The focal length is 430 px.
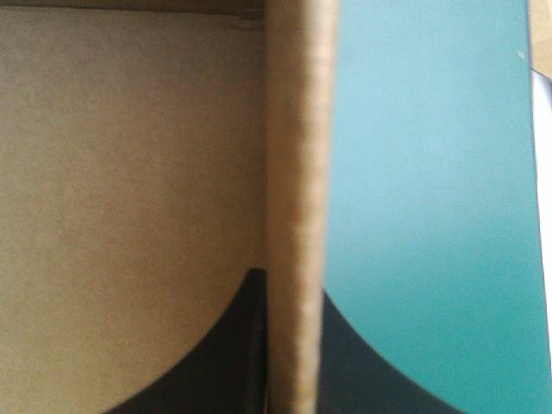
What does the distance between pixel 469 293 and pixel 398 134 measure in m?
0.11

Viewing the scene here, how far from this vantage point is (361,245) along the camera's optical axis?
0.820 feet

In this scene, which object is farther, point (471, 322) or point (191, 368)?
point (471, 322)

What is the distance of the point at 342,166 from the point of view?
24.3 cm

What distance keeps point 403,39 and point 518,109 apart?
9.0 centimetres

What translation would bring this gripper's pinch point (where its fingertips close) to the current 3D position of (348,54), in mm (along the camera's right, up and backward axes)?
(40, 106, -116)

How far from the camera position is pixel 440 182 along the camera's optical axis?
0.852ft

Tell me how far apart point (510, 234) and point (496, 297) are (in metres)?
0.04

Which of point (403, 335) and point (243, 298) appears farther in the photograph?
point (403, 335)

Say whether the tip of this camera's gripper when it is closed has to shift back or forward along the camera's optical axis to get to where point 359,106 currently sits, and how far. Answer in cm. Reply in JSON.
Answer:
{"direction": "forward", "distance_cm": 12.1}

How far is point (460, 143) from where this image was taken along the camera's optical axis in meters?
0.26

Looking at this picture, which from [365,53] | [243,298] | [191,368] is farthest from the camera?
[365,53]

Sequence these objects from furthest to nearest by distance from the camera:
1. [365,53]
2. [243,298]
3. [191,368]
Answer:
[365,53], [243,298], [191,368]

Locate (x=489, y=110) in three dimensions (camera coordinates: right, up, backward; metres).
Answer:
(0.132, 0.047, -0.265)

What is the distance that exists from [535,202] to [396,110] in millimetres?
115

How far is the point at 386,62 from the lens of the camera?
245mm

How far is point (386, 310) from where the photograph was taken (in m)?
0.26

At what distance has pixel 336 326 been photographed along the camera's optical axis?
0.289 feet

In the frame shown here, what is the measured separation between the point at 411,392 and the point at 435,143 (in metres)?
0.21

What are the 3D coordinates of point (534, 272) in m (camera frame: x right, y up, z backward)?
(0.170, -0.056, -0.281)

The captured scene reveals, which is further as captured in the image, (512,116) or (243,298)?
(512,116)

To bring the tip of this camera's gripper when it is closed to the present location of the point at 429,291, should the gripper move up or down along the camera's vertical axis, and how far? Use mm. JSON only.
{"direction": "down", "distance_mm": 32}

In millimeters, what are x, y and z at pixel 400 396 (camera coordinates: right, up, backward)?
(19, -31, -64)

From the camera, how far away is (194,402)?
61 millimetres

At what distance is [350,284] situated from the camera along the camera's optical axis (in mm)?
250

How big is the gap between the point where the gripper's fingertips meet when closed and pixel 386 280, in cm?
15.0
